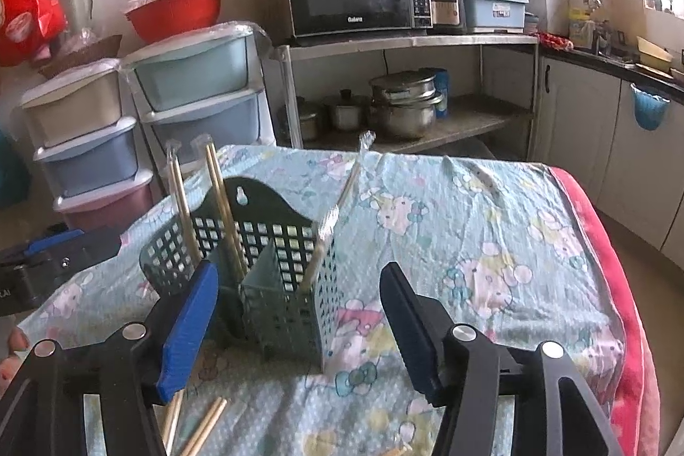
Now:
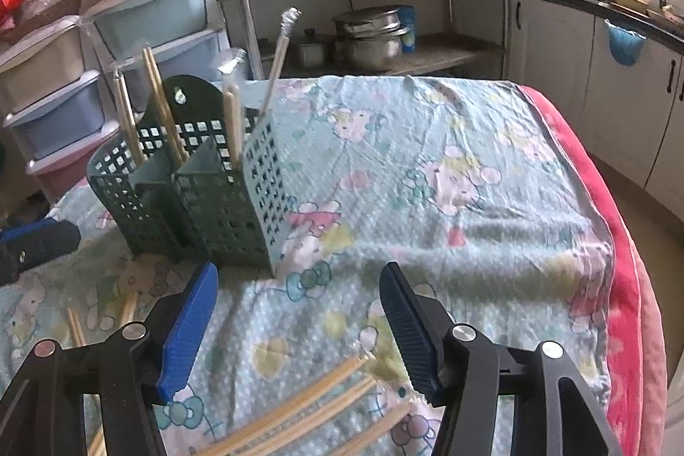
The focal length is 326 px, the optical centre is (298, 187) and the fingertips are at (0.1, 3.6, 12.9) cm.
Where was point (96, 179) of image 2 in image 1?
[150, 267]
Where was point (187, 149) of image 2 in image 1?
[244, 246]
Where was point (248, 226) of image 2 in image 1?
[304, 323]
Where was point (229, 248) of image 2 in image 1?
[283, 345]
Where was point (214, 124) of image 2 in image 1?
[275, 229]
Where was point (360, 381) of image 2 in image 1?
out of view
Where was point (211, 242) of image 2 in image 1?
[265, 339]
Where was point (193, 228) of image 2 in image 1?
[249, 325]
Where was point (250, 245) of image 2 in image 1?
[303, 341]
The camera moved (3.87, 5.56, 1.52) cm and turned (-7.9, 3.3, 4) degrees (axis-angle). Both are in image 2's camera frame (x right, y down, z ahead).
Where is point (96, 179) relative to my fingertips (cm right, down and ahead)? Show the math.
Same point in image 1: (150, 267)
Lens distortion: too large to triangulate
Depth by eye ≈ 26.4 cm
Right of the camera ≈ -19.0 cm
Down from the camera ≈ -0.8 cm
From the fingertips = (right, down, depth) - fingertips = (-19.0, -0.8, 26.4) - (0.1, 3.6, 12.9) = (-19.1, -4.4, 13.5) cm
Would the fingertips close on that exact spot? no
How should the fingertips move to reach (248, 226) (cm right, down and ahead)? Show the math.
Same point in image 1: (304, 323)
Lens distortion: too large to triangulate
Depth by eye ≈ 25.1 cm
Right of the camera = (x - centre x) · depth / focal length = (248 - 298) · 25.1 / 326 = -3.8 cm
Down from the camera = (y - centre y) · depth / focal length = (226 - 187) · 25.1 / 326 = 3.0 cm
From the fingertips = (right, down, depth) - fingertips = (-3.8, 3.0, 25.1) - (0.1, 3.6, 12.9) = (-3.9, -0.6, 12.2) cm
Would the fingertips close on that exact spot? no
